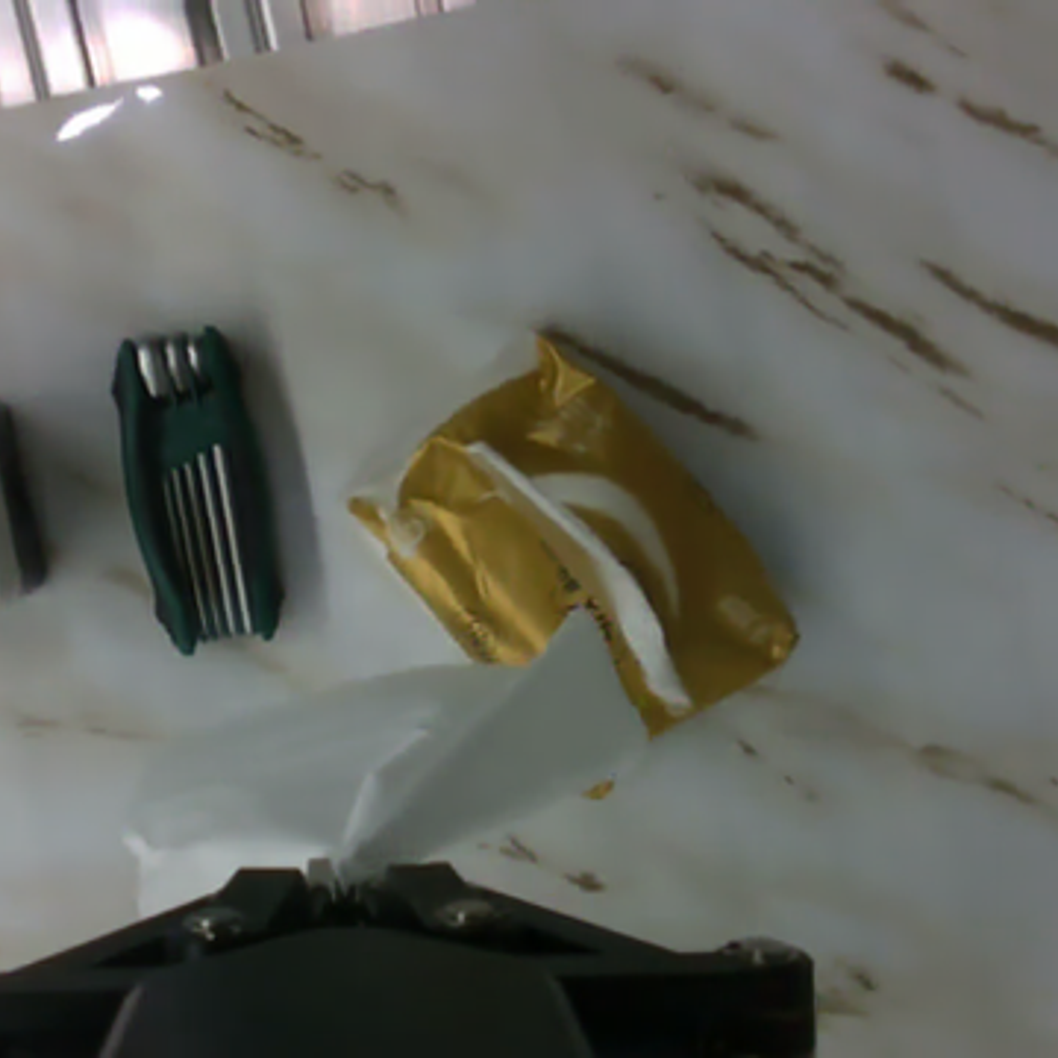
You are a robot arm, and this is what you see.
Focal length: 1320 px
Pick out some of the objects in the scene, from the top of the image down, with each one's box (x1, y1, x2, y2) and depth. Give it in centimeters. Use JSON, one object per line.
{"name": "green hex key set", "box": [112, 326, 282, 655], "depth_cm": 45.4}
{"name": "gold tissue packet", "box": [350, 335, 796, 735], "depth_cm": 41.4}

